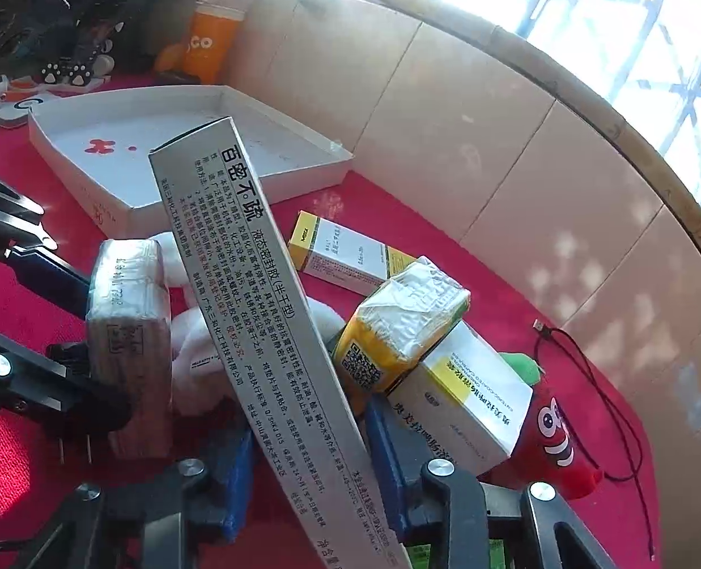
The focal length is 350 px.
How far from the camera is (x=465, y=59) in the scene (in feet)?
1.21

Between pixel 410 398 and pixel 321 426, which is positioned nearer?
pixel 321 426

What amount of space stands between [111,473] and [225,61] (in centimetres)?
63.5

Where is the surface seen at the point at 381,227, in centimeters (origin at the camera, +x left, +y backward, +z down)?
(-3.5, -38.9, -6.4)

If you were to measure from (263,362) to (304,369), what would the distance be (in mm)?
11

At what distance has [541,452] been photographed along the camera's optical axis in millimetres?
144

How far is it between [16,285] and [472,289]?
0.42m

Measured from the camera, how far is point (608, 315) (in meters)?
0.40

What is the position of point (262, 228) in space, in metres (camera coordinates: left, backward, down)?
(0.023, -0.090, -0.015)

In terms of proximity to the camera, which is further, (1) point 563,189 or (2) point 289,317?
(1) point 563,189

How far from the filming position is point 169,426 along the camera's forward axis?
4.15 inches

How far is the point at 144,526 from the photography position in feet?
0.16

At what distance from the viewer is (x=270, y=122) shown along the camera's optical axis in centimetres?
44.4

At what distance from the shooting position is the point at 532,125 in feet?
1.21

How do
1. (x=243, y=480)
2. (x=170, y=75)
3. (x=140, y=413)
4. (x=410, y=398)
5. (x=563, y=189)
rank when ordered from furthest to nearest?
(x=170, y=75), (x=563, y=189), (x=410, y=398), (x=140, y=413), (x=243, y=480)

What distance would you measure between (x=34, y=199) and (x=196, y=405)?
0.752 feet

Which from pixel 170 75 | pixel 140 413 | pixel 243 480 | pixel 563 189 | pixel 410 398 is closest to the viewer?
pixel 243 480

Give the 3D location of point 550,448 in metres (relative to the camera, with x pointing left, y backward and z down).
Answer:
(-0.106, -0.144, 0.080)

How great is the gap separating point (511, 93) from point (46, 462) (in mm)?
538

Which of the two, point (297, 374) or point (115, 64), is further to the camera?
point (115, 64)

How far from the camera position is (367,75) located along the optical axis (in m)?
0.43

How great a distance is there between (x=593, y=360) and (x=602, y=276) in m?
0.13

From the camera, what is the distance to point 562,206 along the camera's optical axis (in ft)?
1.27
